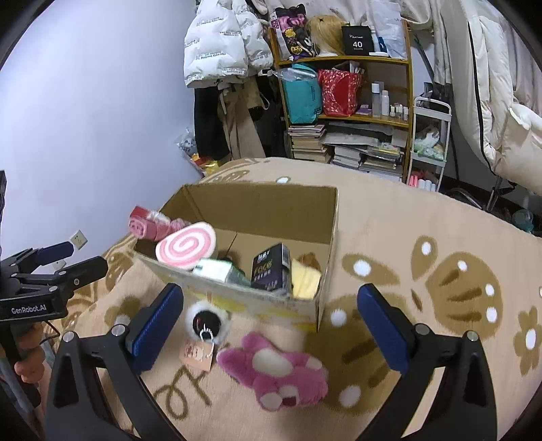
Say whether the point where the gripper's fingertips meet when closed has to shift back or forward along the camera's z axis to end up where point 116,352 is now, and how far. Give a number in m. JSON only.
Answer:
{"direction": "back", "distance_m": 0.081}

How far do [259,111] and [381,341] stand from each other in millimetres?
1265

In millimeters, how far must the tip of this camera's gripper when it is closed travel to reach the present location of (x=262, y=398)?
125

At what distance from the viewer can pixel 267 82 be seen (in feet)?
3.488

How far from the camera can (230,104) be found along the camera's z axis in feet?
3.266

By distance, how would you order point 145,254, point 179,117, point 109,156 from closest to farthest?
point 145,254
point 109,156
point 179,117

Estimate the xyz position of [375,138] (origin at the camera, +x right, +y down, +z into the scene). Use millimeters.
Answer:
(560, -457, 941)

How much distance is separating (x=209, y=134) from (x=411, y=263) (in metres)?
1.126

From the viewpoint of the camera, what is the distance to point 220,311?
9.82 inches

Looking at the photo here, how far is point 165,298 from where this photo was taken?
0.087 meters

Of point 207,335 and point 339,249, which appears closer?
point 207,335

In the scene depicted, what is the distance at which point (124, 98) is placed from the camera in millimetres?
786

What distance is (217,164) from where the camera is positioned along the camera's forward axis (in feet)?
3.988

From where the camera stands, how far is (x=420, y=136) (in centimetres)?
77.4

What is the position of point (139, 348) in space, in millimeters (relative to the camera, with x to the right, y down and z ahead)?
(-49, 46, 57)

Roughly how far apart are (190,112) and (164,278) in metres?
1.249

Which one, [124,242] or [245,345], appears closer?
[245,345]

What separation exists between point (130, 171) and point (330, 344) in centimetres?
125.4

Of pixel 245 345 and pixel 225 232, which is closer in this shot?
pixel 245 345

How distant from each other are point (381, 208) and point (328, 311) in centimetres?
23.7

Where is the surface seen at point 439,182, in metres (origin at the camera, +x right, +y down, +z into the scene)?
(0.846, -0.213, 0.772)

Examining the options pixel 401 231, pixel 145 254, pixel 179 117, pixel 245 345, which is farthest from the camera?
pixel 179 117

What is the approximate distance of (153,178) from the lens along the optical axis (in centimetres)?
112.5

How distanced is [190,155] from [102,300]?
104.0 centimetres

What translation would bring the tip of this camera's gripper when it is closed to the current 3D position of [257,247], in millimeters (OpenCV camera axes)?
(-21, 0, 208)

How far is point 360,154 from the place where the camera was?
102.0cm

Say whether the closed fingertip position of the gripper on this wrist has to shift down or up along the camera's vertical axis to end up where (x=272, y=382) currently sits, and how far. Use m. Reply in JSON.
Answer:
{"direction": "down", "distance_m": 0.114}
